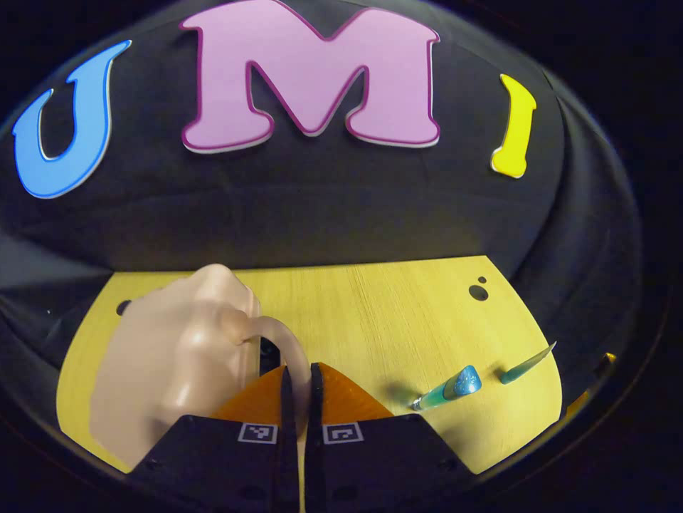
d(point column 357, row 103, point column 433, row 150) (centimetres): 13.8
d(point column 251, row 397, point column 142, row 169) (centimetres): 36.0
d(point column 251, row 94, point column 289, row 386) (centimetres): 32.0
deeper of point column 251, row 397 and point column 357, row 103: point column 357, row 103
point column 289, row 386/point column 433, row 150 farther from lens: point column 433, row 150
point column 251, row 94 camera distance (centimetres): 19.0
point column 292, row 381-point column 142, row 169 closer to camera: point column 292, row 381
